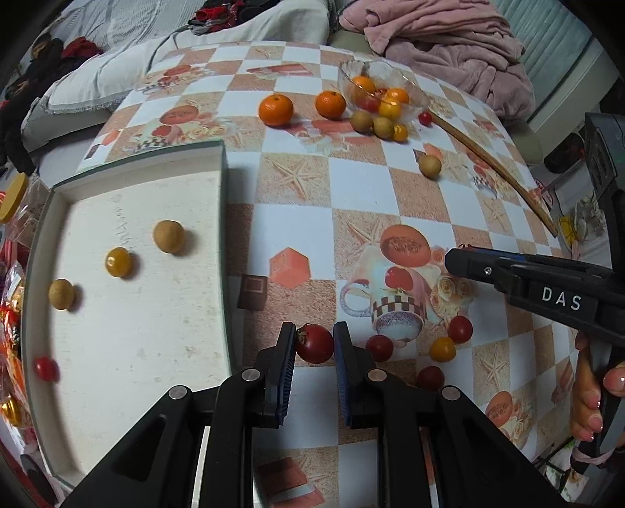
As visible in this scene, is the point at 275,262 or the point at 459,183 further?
the point at 459,183

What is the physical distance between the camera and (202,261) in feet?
0.540

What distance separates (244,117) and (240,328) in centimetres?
22.9

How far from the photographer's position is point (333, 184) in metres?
0.213

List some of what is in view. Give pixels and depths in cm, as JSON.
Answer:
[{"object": "red tomato", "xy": [315, 344], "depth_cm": 10.7}]

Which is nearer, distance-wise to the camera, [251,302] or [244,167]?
[251,302]

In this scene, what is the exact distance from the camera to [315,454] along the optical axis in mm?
134

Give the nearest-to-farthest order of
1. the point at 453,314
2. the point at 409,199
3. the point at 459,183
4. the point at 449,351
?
the point at 449,351
the point at 453,314
the point at 409,199
the point at 459,183

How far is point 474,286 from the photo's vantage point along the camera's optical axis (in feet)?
0.667

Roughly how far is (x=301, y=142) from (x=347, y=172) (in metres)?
0.060

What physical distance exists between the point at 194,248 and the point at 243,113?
0.587 ft

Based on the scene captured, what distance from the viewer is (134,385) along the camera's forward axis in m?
0.121

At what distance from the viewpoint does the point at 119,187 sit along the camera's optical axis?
6.71 inches

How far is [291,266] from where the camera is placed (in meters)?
0.179

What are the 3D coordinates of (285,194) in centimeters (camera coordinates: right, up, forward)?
(-2.5, 6.2, 20.0)

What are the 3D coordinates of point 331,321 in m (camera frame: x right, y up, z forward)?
(0.012, -0.039, 0.171)

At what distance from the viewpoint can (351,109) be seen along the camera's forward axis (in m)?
0.258

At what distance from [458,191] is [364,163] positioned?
12.5 centimetres
